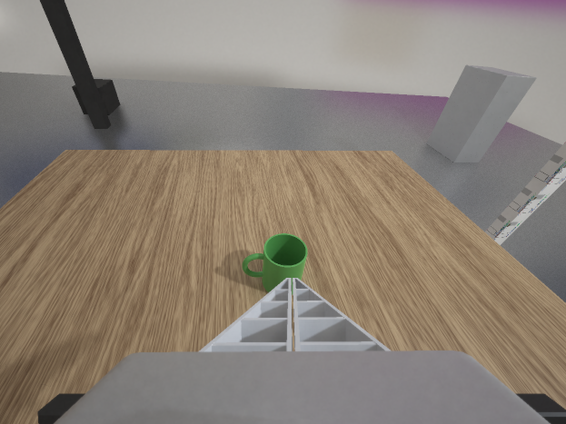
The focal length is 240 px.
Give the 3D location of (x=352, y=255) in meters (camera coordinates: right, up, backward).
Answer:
(0.152, -0.096, -0.521)

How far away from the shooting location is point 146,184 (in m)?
0.650

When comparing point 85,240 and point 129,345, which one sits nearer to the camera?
point 129,345

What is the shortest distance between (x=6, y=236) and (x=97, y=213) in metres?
0.152

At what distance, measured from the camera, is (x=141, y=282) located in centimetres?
42.7

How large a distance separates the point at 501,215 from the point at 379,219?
1074 mm

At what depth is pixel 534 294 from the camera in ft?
1.591

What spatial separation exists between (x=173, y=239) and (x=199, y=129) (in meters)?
2.412

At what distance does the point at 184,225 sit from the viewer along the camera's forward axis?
54.5cm

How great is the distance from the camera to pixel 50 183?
61.6 cm

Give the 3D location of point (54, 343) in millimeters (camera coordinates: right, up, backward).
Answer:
(-328, -190, -343)

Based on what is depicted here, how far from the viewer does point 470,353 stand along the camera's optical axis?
38.4 cm

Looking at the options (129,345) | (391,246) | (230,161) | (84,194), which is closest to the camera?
(129,345)

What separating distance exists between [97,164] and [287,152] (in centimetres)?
59.6

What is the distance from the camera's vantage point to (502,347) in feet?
1.301

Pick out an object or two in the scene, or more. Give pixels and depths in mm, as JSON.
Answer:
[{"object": "mug", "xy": [281, 254], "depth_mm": 464}]

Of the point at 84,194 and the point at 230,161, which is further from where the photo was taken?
the point at 230,161

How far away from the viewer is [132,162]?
0.732 meters
